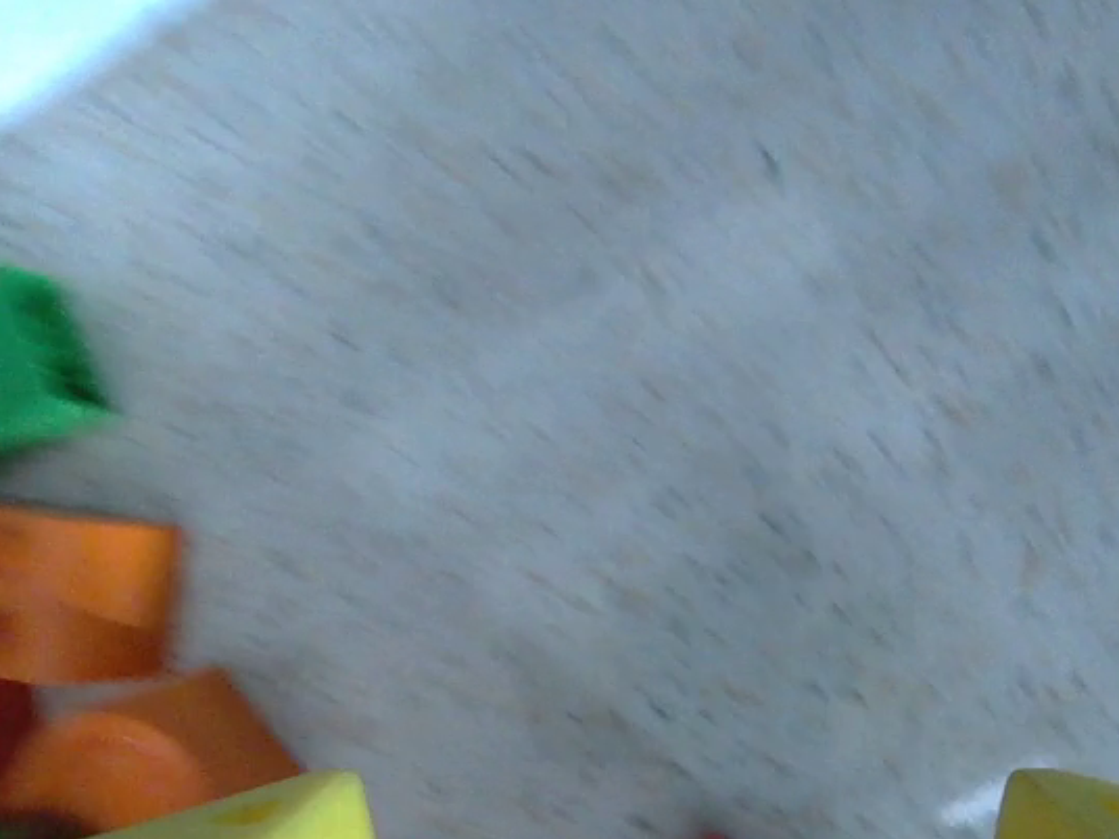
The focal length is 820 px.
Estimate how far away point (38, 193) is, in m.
0.170
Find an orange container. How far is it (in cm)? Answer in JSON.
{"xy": [168, 750], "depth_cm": 14.1}
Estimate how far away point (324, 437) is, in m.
0.167
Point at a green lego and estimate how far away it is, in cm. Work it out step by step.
Location: (51, 397)
Endpoints: (53, 282), (53, 437)
Size in pixels = 437 − 282 = 155 px
True size ≈ 3.2 cm
Depth = focal length × true size / size in pixels = 820 × 3.2 / 155 = 16.9 cm
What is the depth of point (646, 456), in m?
0.163
